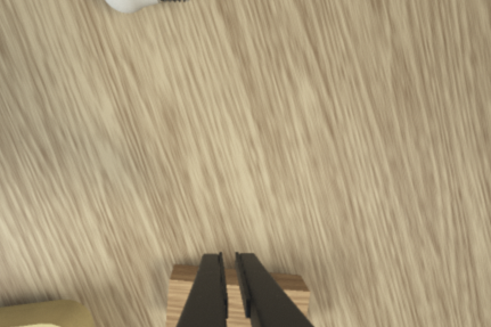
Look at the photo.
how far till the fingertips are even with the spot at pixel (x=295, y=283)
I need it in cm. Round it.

Close to 6 centimeters.

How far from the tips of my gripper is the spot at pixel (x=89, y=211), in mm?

My estimate: 112 millimeters.

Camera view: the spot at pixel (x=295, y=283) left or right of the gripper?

Right for the spot at pixel (x=295, y=283).

